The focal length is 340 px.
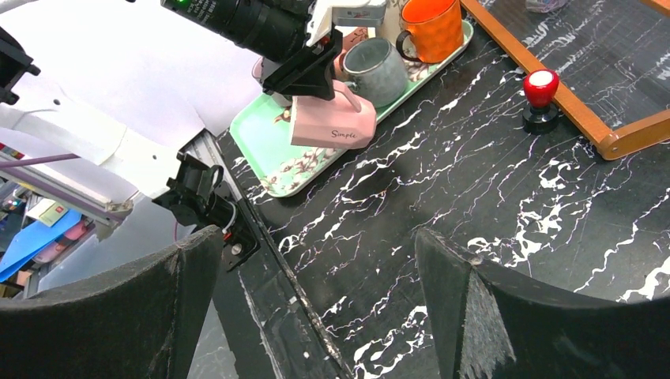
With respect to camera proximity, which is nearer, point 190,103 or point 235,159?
point 235,159

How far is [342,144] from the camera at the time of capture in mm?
462

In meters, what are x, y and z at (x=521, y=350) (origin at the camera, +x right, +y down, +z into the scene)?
(0.037, 0.031, 0.067)

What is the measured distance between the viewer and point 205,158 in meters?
0.761

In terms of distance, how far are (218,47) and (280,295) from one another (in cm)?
53.7

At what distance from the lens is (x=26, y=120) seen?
0.376 m

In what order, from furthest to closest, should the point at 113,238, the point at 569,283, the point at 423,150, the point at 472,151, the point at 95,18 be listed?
the point at 113,238 → the point at 95,18 → the point at 423,150 → the point at 472,151 → the point at 569,283

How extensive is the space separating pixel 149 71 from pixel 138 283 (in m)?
0.730

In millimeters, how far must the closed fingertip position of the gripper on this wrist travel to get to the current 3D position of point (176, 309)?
63

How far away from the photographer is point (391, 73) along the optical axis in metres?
0.513

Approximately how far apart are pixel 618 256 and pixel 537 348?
1.174ft

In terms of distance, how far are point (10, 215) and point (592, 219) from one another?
1.463 meters

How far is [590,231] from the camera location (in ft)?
1.145

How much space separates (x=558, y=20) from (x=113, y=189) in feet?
3.036

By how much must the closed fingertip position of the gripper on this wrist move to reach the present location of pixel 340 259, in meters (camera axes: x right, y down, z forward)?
(0.015, 0.073, 0.317)

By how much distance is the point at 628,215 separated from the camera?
0.342 m

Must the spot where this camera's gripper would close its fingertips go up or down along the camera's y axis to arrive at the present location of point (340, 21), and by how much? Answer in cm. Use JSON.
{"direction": "up", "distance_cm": 15.5}

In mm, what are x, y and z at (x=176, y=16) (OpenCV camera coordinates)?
(-305, -338, 651)

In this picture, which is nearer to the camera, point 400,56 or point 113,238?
point 400,56

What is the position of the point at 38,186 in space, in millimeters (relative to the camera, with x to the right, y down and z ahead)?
(-586, -12, 667)

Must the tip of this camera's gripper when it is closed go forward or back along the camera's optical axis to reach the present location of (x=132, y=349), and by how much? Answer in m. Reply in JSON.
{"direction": "back", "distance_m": 0.066}

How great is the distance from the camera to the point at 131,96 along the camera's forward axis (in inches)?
27.26

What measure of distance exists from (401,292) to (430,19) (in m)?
0.396

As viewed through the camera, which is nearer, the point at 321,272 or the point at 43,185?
the point at 321,272

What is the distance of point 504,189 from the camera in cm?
41.3

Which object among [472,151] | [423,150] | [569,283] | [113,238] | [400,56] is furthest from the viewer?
[113,238]

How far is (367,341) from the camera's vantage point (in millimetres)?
393
